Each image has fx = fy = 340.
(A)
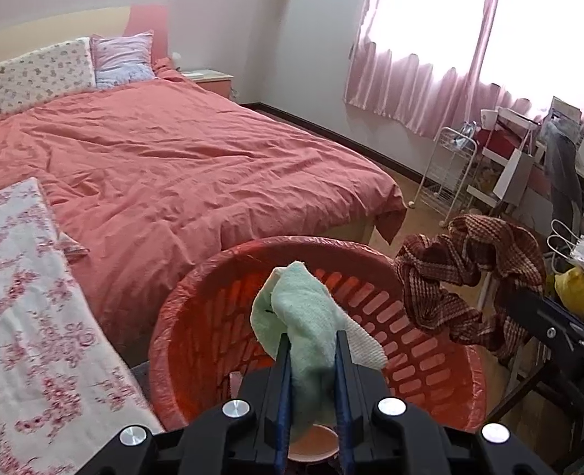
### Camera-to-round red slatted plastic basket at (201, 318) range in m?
0.29 m.

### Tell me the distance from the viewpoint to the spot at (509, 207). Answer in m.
1.54 m.

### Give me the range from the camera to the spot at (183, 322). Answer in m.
0.26 m.

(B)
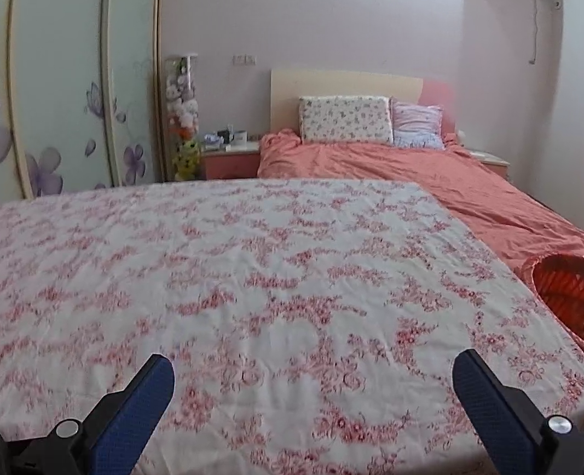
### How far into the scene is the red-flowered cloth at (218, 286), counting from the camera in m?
0.34 m.

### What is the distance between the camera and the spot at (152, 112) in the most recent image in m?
2.29 m.

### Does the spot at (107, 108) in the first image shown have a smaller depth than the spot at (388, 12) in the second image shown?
Yep.

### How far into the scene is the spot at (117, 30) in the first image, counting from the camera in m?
1.75 m.

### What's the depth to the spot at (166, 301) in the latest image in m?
0.32 m.

